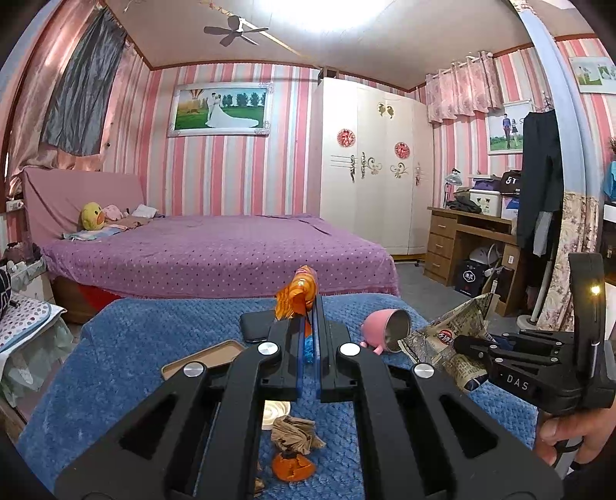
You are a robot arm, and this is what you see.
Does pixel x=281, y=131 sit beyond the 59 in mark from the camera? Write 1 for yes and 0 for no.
1
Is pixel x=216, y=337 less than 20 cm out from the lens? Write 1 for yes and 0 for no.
0
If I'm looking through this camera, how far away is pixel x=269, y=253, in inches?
Approximately 43.2 in.
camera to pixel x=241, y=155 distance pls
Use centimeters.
Approximately 271.6 cm.
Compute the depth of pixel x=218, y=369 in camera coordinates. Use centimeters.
Approximately 7.1 cm.
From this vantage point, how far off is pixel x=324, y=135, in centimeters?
Approximately 232.3 cm.
